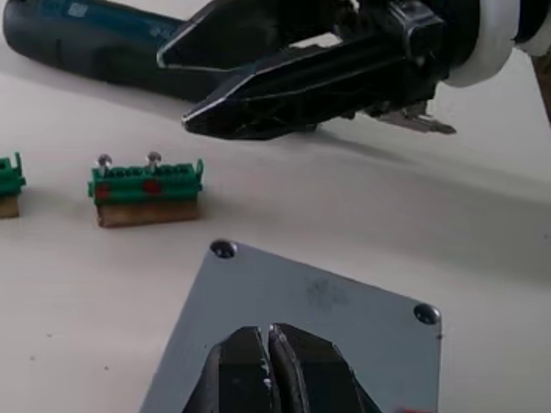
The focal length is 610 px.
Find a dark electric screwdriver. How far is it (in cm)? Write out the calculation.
Pixel: (90, 38)
Opposite edges: (105, 81), (125, 6)
Span in the image = sqrt((125 - 105)**2 + (81 - 6)**2) = 78 px
Physical span ~ 3.7 cm
Depth = focal length * physical span / span in the image = 610 * 3.7 / 78 = 28.9 cm
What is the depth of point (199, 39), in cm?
25.0
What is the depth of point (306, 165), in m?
0.303
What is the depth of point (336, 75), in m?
0.196
